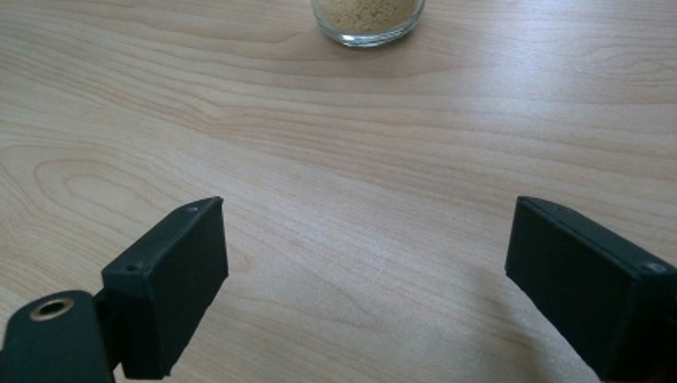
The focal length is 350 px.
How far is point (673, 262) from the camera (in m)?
0.11
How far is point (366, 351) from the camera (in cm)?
10.5
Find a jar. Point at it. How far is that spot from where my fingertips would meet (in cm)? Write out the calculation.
Where the fingertips would meet: at (365, 211), depth ≈ 11.2 cm
Jar: at (363, 23), depth ≈ 16.7 cm
Forward = object depth - fingertip depth = 16.7 - 11.2 = 5.5 cm
Right of the fingertips ≈ 0.3 cm
Down from the fingertips ≈ -8.8 cm
Total distance = sqrt(forward^2 + right^2 + down^2) = sqrt(5.5^2 + 0.3^2 + (-8.8)^2) = 10.4 cm
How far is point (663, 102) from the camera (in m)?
0.14
